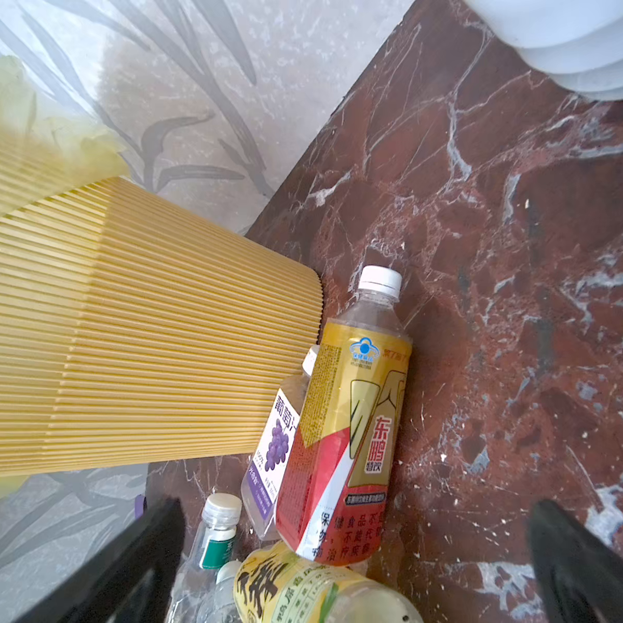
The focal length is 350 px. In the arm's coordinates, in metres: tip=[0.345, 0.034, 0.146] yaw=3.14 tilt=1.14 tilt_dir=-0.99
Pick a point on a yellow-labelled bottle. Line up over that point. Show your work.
Yellow-labelled bottle: pixel (333, 489)
Spot straight below the gripper: (555, 492)
Gap right in the image ≈ -0.108 m
Gap up in the image ≈ 0.000 m
Image right, in the arm's axes = (cos(yaw), sin(yaw)) = (cos(3.14), sin(3.14)) = (-1.000, 0.002)
Image up, in the arm's axes = (-sin(yaw), cos(yaw)) = (-0.002, -1.000)
Move = gap right · image right + gap up · image up = -0.108 · (-1.000, 0.002) + 0.000 · (-0.002, -1.000) = (0.108, 0.000) m
Target = tip + move = (0.345, 0.034) + (0.108, 0.000) = (0.453, 0.034) m
Length of the move = √(0.108² + 0.000²) = 0.108 m
Lined up before the move (within 0.02 m)? 0.108 ≥ 0.02, so no
